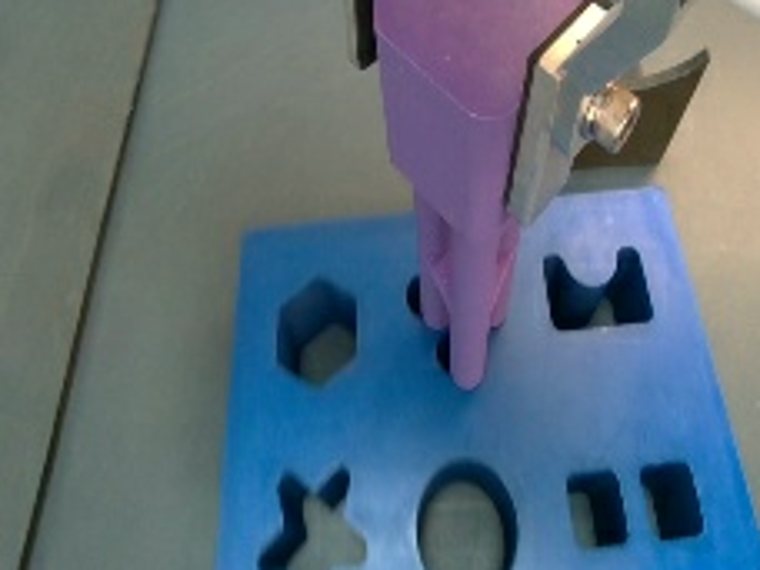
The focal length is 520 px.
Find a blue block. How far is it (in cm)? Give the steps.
Position in the image: (628, 418)
Opposite edges: (231, 413), (725, 413)
Size in pixels = 725 - 231 = 494 px
True size: about 22.3 cm
Depth = focal length * true size / size in pixels = 520 * 22.3 / 494 = 23.5 cm
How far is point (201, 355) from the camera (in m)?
0.302
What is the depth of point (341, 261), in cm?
26.7
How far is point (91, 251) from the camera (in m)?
0.325
